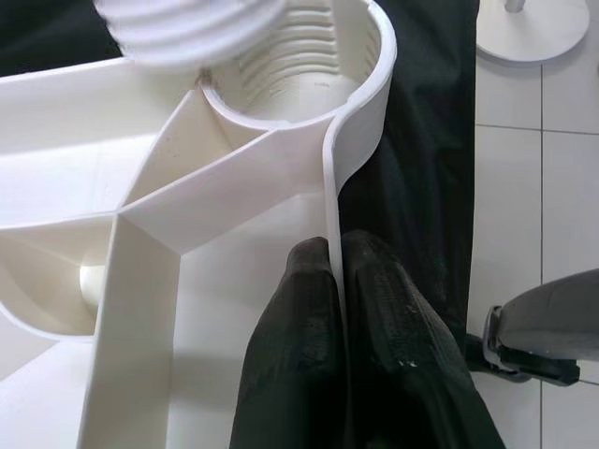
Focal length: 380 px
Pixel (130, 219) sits 114 mm from the camera.
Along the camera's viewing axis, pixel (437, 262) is 118 mm out.
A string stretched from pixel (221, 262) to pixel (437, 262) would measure 71 mm.
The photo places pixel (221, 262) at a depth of 132 mm.
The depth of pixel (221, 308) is 126 mm.
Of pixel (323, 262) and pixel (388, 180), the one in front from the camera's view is pixel (323, 262).
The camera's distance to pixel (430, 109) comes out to 137 mm.
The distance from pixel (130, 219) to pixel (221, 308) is 40 mm.
